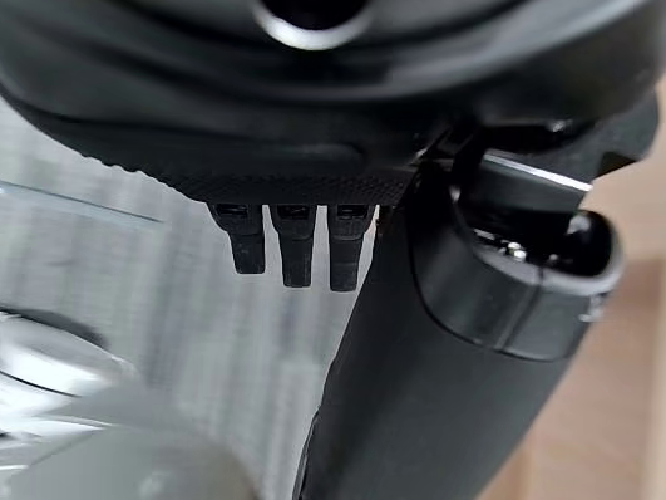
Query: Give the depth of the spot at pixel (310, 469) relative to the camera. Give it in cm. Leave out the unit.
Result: 9.6
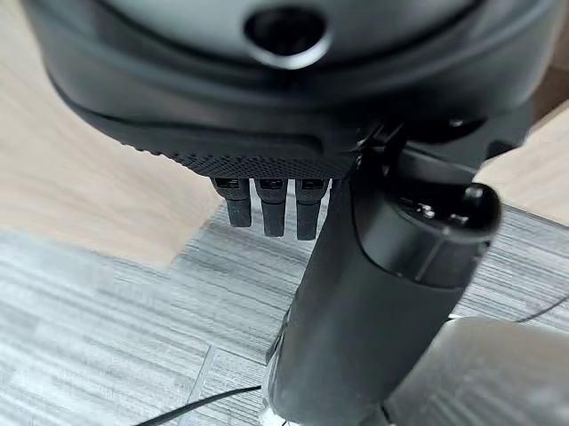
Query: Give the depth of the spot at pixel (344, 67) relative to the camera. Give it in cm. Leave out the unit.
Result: 4.5
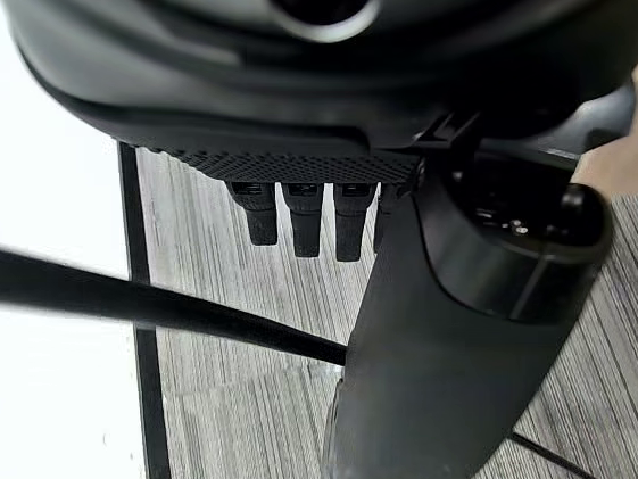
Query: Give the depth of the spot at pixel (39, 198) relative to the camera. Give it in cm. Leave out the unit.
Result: 63.0
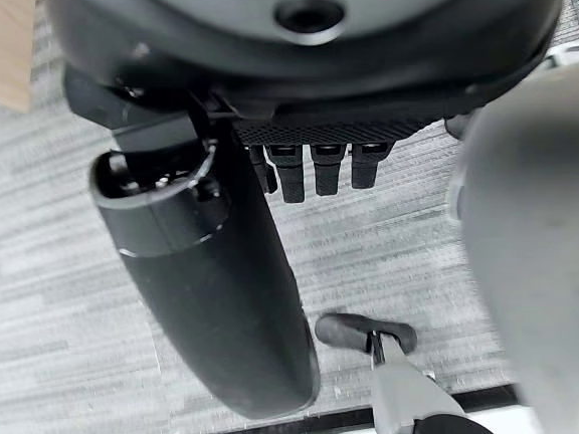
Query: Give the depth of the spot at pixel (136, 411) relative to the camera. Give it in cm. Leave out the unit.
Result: 66.0
